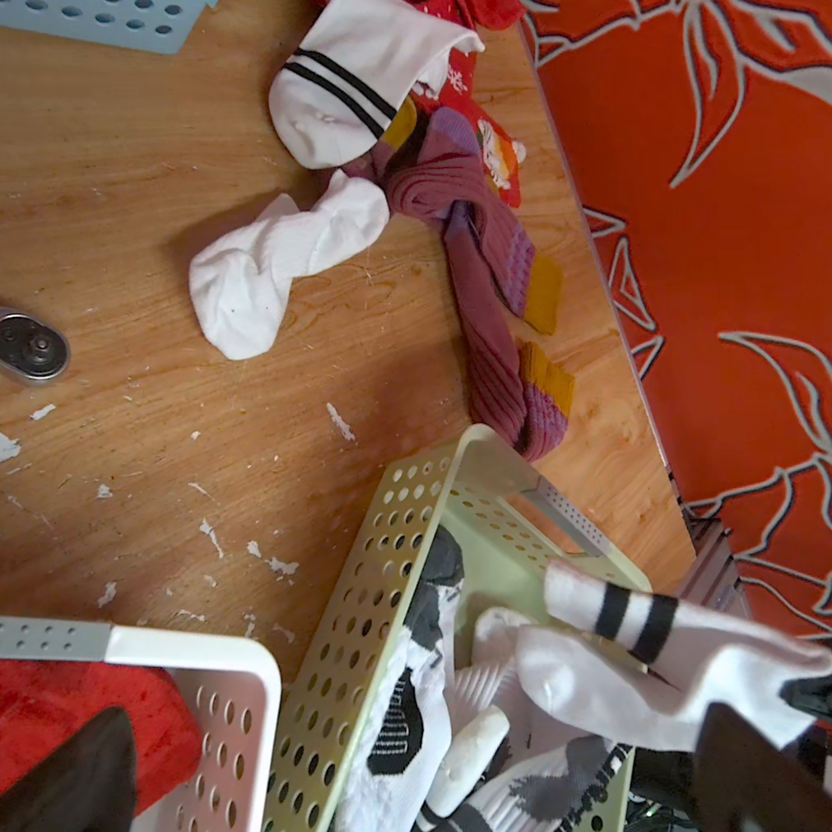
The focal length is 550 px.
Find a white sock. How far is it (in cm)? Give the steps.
Position in the image: (372, 48)
Endpoints: (282, 140), (419, 11)
Size in the image = √((419 − 282)² + (140 − 11)²) = 188 px
Physical size ≈ 11.7 cm
Depth = focal length × physical size / size in the image = 550 × 11.7 / 188 = 34.2 cm
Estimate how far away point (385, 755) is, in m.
0.270
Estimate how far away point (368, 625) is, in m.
0.280
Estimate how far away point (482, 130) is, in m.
0.493
